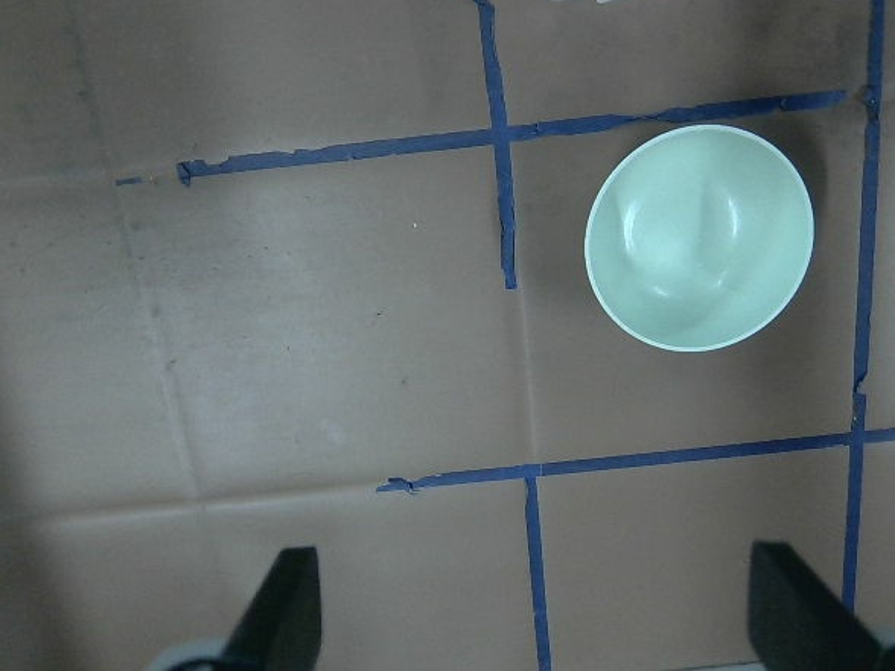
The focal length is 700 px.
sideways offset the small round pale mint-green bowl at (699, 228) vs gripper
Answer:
131 mm to the right.
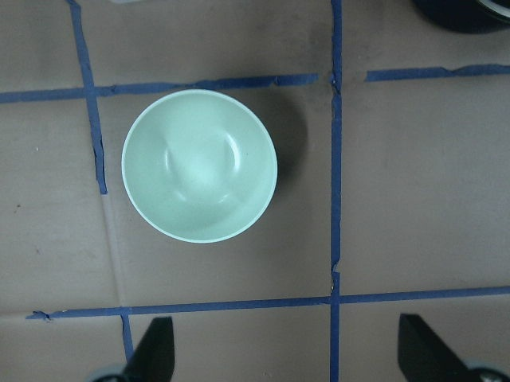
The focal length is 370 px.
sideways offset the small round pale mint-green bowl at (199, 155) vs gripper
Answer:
69 mm to the left.
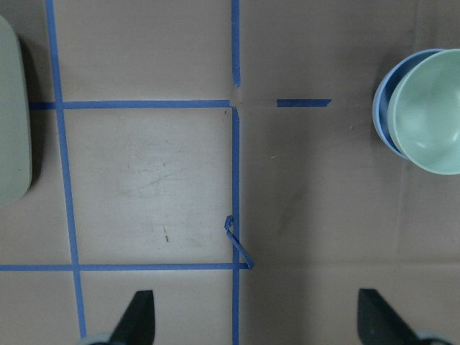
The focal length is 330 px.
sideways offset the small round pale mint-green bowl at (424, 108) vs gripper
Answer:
246 mm to the right.
